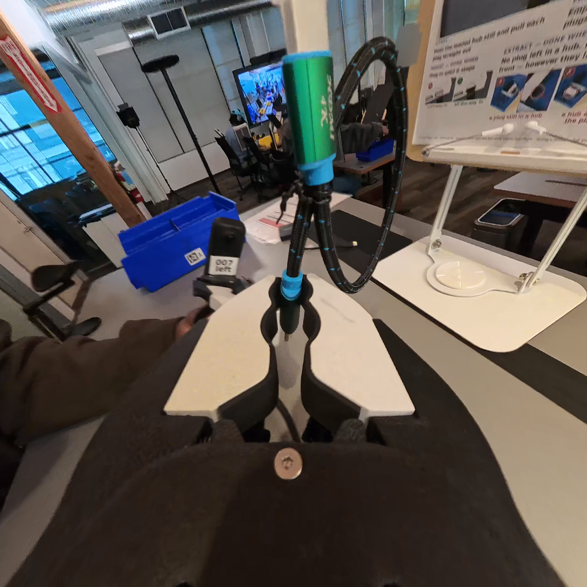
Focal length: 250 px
Query: What is the depth value of the surface at x=498, y=277?
[A] 18.5 centimetres [B] 34.3 centimetres [C] 10.0 centimetres
Result: B
Query: Find the distance between the surface at x=56, y=473 and the camera.
[A] 14.7 centimetres [B] 30.6 centimetres
Result: B
Query: which is nearer, the surface at x=412, y=149 or the surface at x=323, y=248
[A] the surface at x=412, y=149 [B] the surface at x=323, y=248
Result: B
Query: Let me know the depth of the surface at x=515, y=81.
[A] 25.2 centimetres [B] 38.1 centimetres
Result: A
Query: Distance from camera to the surface at x=36, y=498: does it exceed 10 centimetres?
[A] Yes [B] No
Result: A
Query: What distance is the surface at x=452, y=59 from the camera at?
[A] 59.5 centimetres [B] 29.4 centimetres [C] 14.5 centimetres [D] 120.2 centimetres
Result: B
